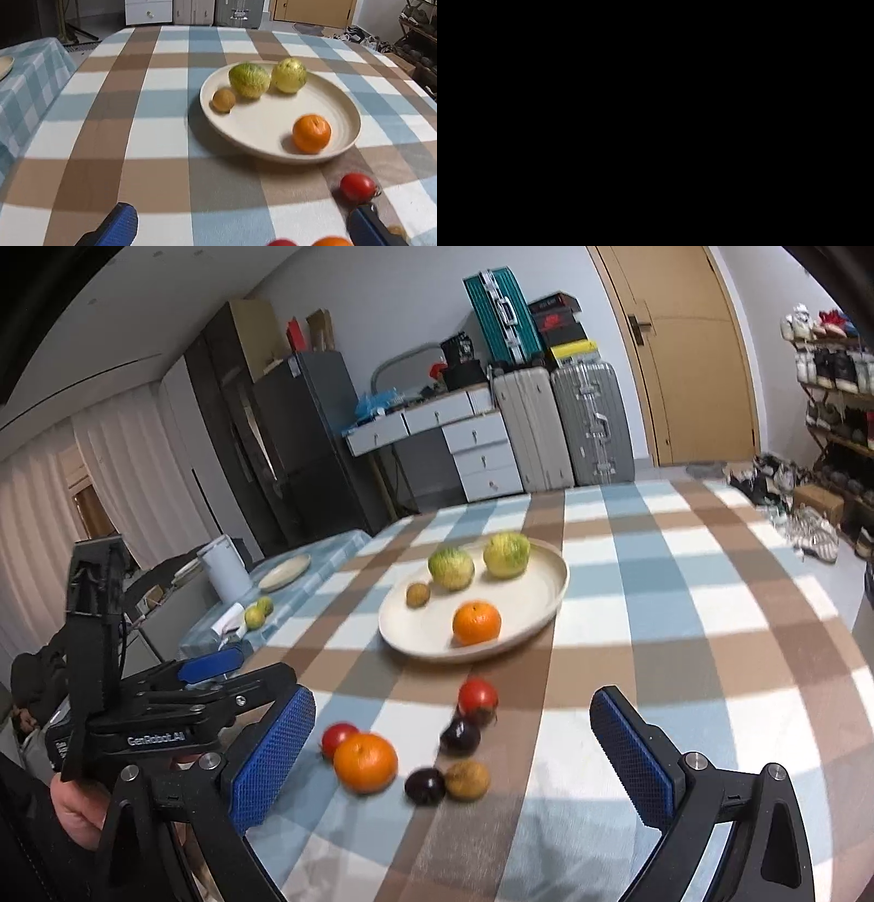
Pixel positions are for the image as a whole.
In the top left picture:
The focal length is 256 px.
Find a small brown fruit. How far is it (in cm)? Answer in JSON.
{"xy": [224, 100], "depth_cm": 29.2}
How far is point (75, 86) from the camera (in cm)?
32.6
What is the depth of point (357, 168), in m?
0.262
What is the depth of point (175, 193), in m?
0.215
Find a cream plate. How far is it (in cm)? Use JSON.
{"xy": [341, 104], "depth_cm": 33.2}
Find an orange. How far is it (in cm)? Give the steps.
Location: (310, 133)
Edges: (291, 134), (331, 134)
Size in pixels = 331 − 291 = 40 px
True size ≈ 4.2 cm
Distance from the camera = focal length × true size / size in pixels = 256 × 4.2 / 40 = 26.9 cm
